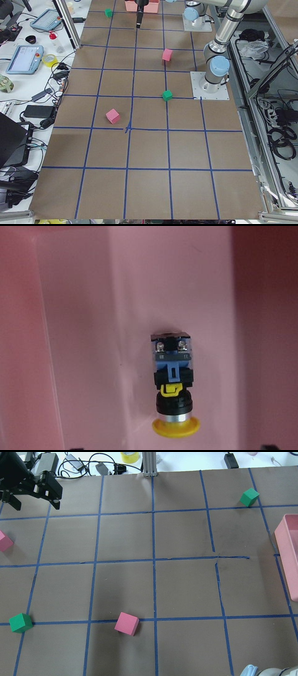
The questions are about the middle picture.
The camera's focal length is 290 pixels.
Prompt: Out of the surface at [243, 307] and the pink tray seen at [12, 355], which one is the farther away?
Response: The surface at [243, 307]

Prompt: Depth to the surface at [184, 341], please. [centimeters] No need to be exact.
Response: Approx. 21 cm

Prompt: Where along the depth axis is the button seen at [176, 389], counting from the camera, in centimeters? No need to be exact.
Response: Approx. 21 cm

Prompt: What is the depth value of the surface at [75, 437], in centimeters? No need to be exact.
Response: Approx. 25 cm

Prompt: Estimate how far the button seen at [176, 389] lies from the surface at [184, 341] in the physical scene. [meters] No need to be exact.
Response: Approx. 0.04 m

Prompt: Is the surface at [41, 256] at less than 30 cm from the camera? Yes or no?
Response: Yes

